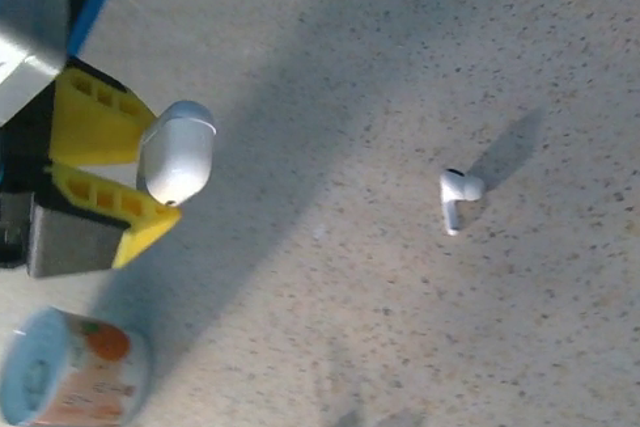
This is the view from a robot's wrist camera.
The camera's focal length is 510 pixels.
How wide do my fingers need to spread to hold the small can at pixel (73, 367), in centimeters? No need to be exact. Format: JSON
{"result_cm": 9}

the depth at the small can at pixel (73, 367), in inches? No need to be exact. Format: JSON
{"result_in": 12}

